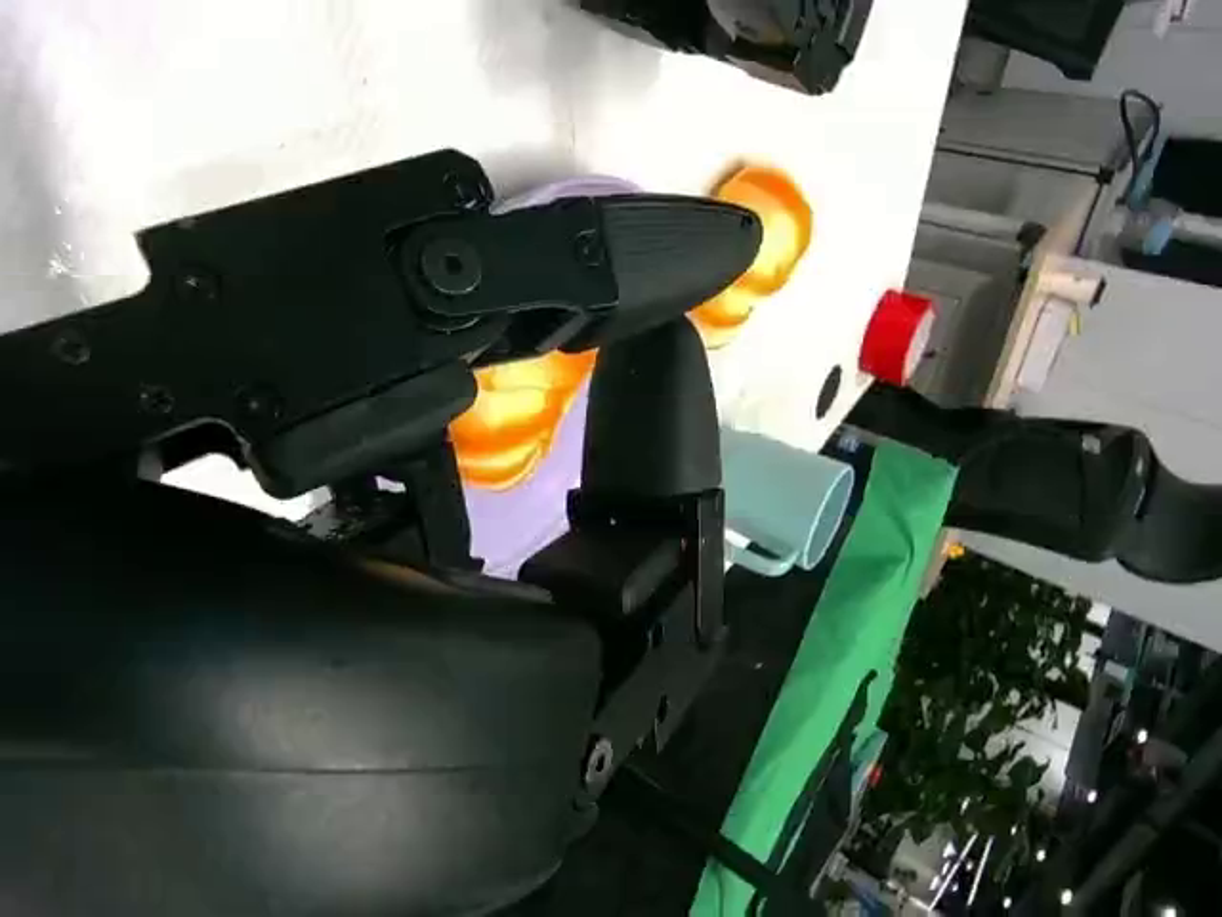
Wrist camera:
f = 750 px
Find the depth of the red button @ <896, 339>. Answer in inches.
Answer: That's 29.9 inches.
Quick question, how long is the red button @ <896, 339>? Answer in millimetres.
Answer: About 93 millimetres.
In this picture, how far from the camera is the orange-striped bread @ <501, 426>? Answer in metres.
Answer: 0.272 metres, roughly.
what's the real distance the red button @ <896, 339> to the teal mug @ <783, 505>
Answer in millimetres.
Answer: ~346 millimetres
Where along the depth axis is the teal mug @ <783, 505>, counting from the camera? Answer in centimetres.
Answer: It's 50.2 centimetres away.
